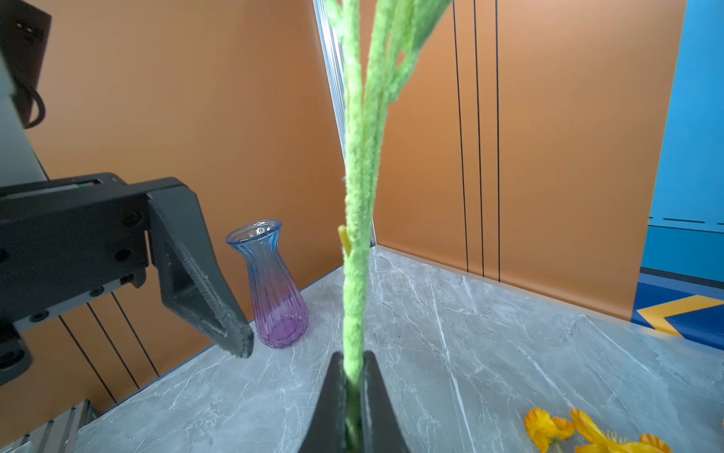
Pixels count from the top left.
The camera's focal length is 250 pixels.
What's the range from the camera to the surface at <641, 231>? 378 mm
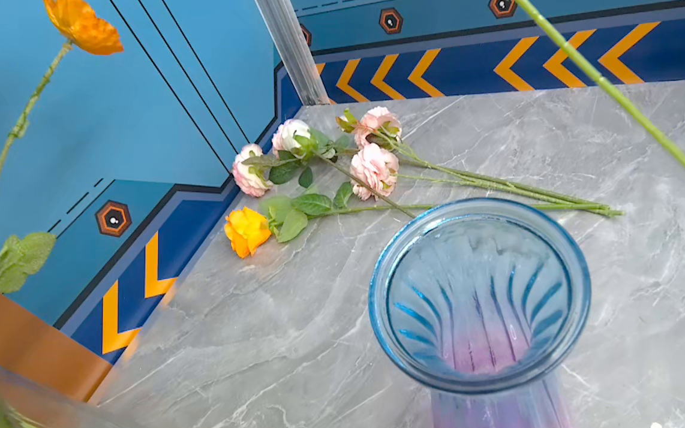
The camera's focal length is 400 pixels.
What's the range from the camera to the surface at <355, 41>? 785 mm
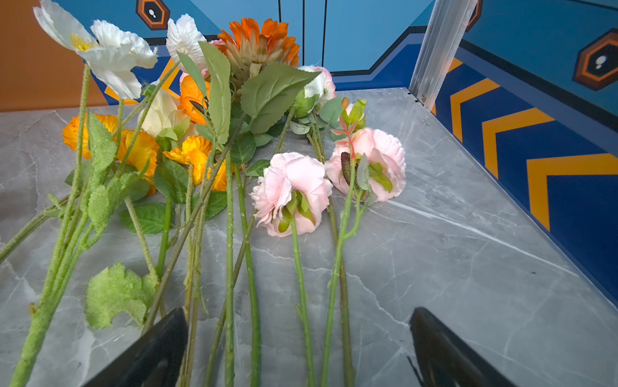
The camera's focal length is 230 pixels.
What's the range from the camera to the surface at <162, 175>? 231 mm
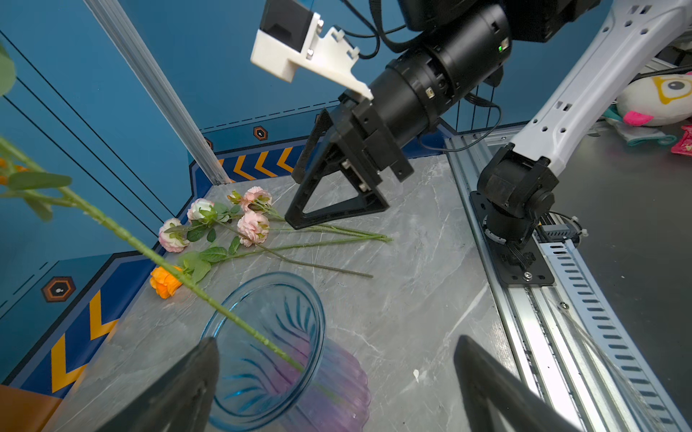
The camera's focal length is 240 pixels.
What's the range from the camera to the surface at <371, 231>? 507 mm
